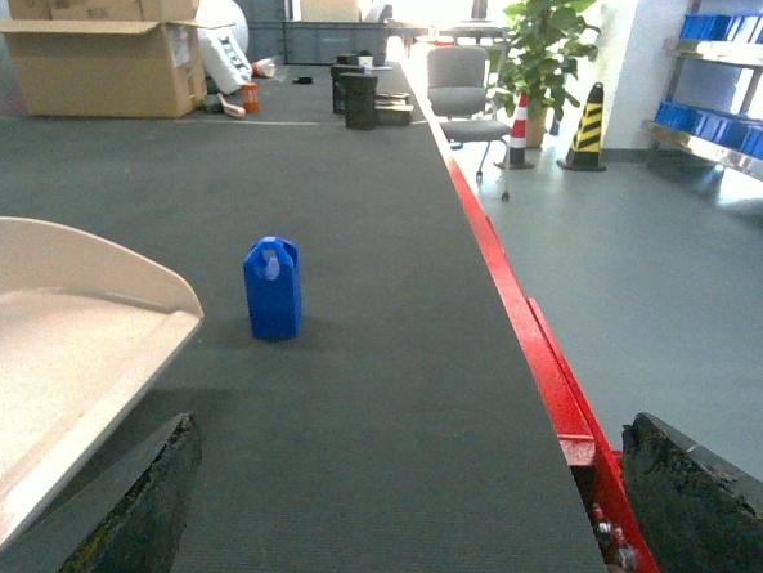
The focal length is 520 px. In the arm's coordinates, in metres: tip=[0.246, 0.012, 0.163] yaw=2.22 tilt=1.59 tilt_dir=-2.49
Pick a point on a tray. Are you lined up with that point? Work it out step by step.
Tray: at (44, 371)
Going straight down, the gripper lands: below the image
Offset right in the image ≈ -0.227 m
Offset up in the image ≈ 0.206 m
Image right, in the arm's axes = (cos(yaw), sin(yaw)) = (cos(2.22), sin(2.22)) = (-0.605, 0.797)
Image up, in the arm's axes = (-sin(yaw), cos(yaw)) = (-0.797, -0.605)
Move = offset right * image right + offset up * image up = -0.227 * (-0.605, 0.797) + 0.206 * (-0.797, -0.605) = (-0.027, -0.306) m
Goal = tip + move = (0.246, 0.012) + (-0.027, -0.306) = (0.219, -0.294) m
Distance to move = sqrt((-0.027)^2 + (-0.306)^2) = 0.307 m
Lined up (within 0.02 m)? 0.307 >= 0.02, so no
